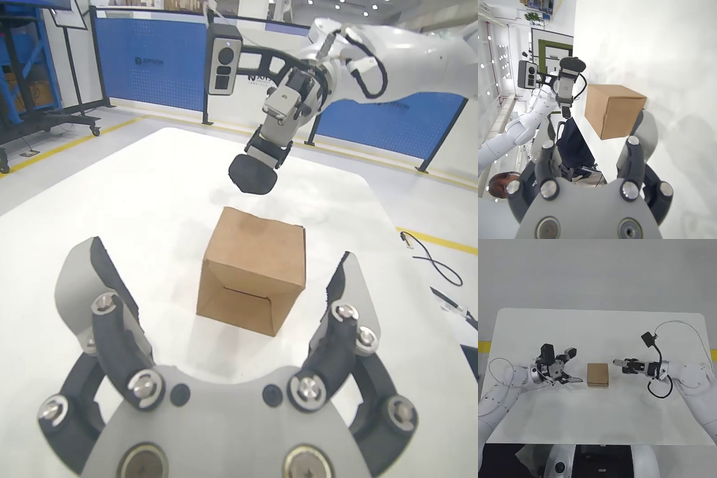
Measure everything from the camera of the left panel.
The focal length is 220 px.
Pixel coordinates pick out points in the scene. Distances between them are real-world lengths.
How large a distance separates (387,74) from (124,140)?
245.4cm

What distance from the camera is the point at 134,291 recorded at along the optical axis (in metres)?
0.216

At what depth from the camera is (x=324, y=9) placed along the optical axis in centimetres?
271.4

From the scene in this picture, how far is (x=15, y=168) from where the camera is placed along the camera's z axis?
1451 mm

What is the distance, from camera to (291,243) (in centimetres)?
19.2

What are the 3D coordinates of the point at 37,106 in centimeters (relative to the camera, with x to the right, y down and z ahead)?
(-210.0, -138.4, 202.9)

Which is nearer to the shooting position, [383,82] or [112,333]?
[112,333]

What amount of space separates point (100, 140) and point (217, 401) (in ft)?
8.641

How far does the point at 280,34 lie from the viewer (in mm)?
2203

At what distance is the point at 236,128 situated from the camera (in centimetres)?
297.0

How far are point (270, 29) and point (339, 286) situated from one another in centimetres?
316.4

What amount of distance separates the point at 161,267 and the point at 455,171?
3.840 metres

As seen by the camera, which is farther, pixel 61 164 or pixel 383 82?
pixel 61 164

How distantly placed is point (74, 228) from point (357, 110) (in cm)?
328.6

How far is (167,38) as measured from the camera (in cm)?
242.6

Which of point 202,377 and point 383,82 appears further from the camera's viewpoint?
point 383,82

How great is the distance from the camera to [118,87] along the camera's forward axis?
9.463ft

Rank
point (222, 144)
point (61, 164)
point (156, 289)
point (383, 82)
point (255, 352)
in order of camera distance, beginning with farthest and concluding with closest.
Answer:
point (61, 164) > point (222, 144) > point (383, 82) > point (156, 289) > point (255, 352)

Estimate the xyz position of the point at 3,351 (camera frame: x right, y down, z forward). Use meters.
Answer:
(-0.187, 0.090, 0.148)

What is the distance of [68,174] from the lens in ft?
4.941

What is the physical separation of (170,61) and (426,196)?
10.716 ft

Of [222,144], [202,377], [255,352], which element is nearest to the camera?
[202,377]

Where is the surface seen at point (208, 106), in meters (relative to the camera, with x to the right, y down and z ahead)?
(-0.407, -1.767, 2.868)
